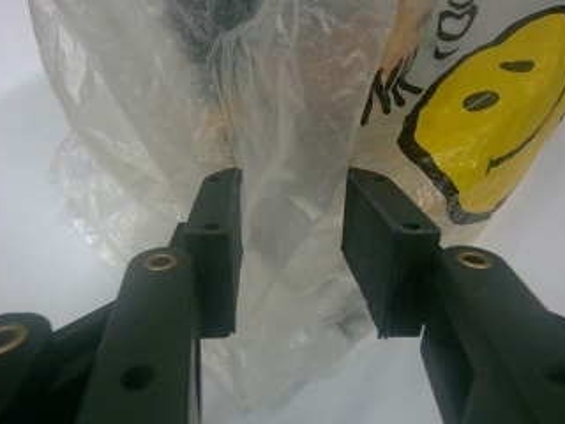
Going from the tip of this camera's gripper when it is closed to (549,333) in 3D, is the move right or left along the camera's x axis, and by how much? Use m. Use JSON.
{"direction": "right", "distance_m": 0.037}

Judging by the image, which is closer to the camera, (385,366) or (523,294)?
(523,294)

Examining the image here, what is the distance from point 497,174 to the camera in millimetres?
151

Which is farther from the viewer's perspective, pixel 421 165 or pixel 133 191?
pixel 133 191

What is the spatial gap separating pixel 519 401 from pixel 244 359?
0.116 meters

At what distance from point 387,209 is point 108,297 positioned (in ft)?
0.419

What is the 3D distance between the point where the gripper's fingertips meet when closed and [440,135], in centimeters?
7.1

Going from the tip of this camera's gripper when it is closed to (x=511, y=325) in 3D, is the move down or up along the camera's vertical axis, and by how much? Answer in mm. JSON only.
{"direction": "down", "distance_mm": 21}

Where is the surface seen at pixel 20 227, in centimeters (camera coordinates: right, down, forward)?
(-12.4, 0.7, 17.6)

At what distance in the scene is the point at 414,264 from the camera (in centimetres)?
7.8

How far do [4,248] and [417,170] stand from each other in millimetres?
181

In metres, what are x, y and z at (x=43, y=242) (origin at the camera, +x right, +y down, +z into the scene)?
(-0.111, 0.014, 0.172)

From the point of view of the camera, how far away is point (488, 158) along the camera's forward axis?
0.146m

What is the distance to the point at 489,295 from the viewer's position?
6.3 centimetres

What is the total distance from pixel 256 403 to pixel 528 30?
7.04 inches

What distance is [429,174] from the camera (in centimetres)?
14.0

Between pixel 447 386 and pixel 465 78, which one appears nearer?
pixel 447 386

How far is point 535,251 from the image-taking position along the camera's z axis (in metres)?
0.188

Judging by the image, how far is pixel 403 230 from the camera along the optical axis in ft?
0.252

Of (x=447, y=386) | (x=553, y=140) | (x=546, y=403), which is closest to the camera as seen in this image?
(x=546, y=403)

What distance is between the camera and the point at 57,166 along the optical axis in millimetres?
194

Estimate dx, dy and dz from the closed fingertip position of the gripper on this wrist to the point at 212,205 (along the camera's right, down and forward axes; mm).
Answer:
(-17, 3, -19)

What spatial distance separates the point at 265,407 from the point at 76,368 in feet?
0.331

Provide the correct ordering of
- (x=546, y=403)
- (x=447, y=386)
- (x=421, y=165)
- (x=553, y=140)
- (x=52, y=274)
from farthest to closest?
1. (x=553, y=140)
2. (x=52, y=274)
3. (x=421, y=165)
4. (x=447, y=386)
5. (x=546, y=403)

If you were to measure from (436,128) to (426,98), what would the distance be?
1.3cm

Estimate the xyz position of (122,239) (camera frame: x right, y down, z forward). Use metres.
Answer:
(-0.071, 0.012, 0.167)

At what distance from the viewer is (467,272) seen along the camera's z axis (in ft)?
0.225
